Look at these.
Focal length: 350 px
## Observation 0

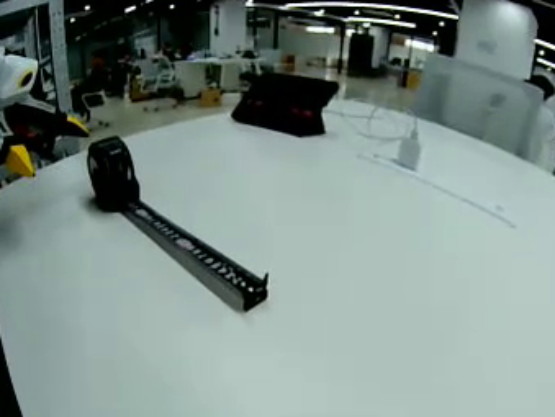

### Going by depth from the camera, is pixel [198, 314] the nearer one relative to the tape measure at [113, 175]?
Yes

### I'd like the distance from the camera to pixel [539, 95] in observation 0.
88.2 centimetres

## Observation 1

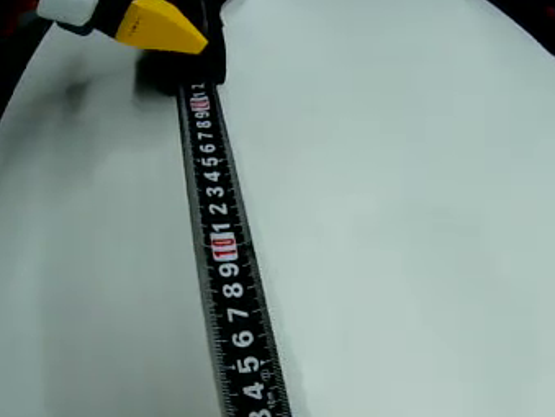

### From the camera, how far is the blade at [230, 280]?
12.8 centimetres

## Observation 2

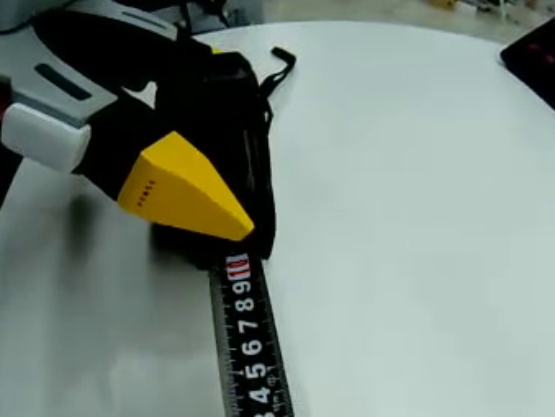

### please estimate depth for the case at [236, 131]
14.3 centimetres

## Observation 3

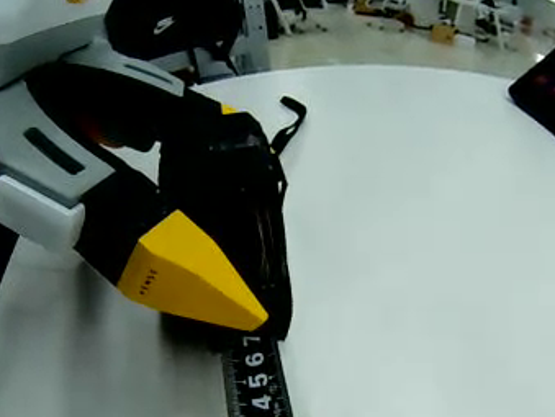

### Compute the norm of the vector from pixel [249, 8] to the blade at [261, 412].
92.1 centimetres

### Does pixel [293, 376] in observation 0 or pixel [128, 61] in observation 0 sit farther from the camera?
Pixel [128, 61] in observation 0

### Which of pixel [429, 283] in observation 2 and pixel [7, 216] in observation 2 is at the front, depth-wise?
Pixel [429, 283] in observation 2

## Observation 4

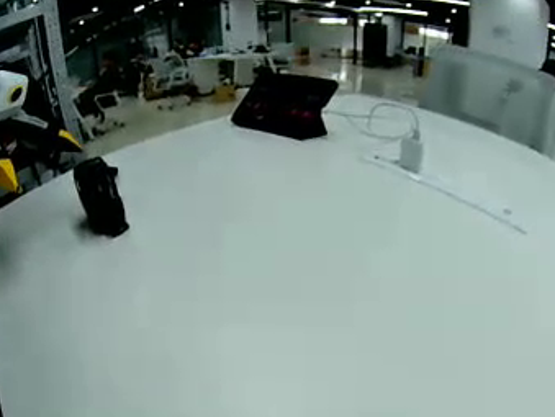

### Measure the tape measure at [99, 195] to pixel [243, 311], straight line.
24.8 centimetres

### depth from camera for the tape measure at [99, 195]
38.8 centimetres

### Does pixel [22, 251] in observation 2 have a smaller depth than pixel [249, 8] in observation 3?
Yes

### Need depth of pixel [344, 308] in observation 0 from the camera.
25.9 centimetres

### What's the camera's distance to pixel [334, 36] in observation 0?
559.2 centimetres

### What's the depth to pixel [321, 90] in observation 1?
20.8 centimetres

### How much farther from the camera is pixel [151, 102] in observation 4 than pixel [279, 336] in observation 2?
421.6 centimetres

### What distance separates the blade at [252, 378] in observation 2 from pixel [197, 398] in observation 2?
3.6 centimetres

